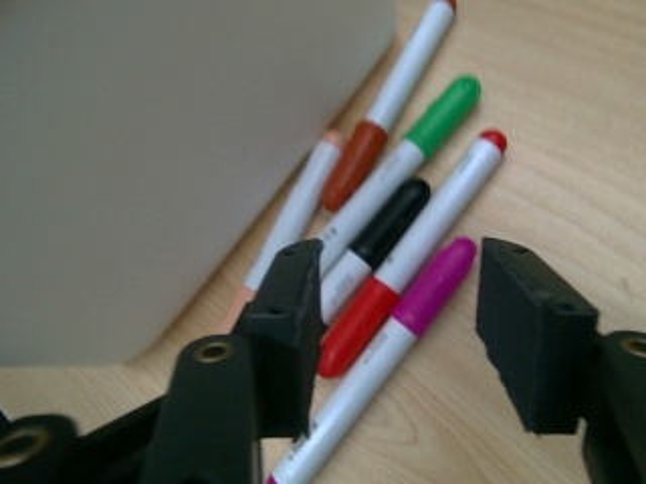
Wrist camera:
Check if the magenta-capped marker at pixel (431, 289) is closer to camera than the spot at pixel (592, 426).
No
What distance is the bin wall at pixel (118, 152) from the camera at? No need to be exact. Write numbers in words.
Fourteen centimetres
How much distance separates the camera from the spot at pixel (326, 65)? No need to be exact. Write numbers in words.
Nineteen centimetres
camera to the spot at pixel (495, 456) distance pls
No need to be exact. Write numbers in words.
Seventeen centimetres
